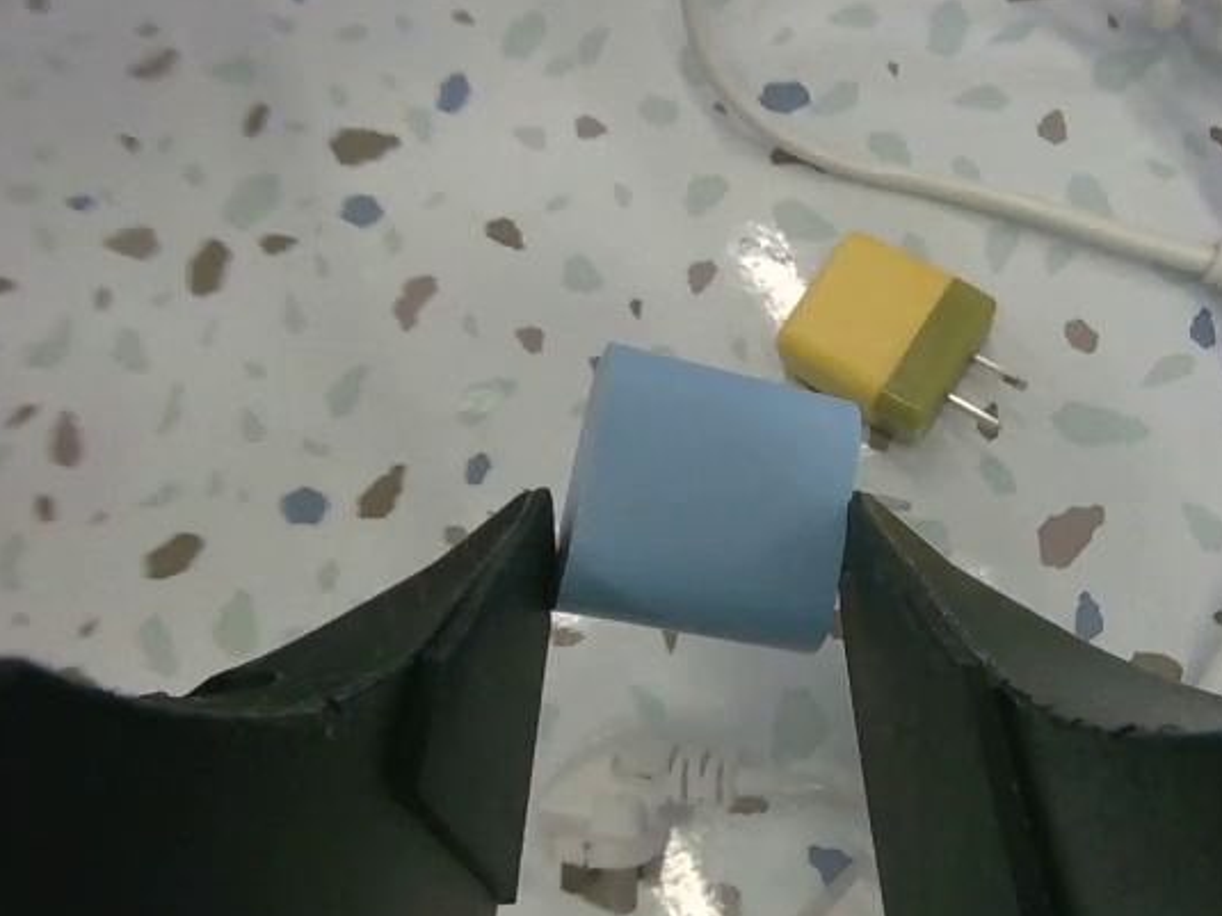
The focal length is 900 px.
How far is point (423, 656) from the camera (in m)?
0.080
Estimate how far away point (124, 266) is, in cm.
31.1
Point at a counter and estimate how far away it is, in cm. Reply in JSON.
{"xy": [234, 122], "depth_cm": 32.0}
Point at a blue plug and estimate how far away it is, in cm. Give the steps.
Location: (706, 496)
Endpoints: (687, 631), (732, 372)
Size in the image = sqrt((732 - 687)**2 + (631 - 372)**2) = 263 px
Physical size ~ 4.0 cm
Depth = focal length * physical size / size in the image = 900 * 4.0 / 263 = 13.7 cm
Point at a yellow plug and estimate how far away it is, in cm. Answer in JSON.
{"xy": [882, 334], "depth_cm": 22.8}
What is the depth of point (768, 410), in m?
0.140
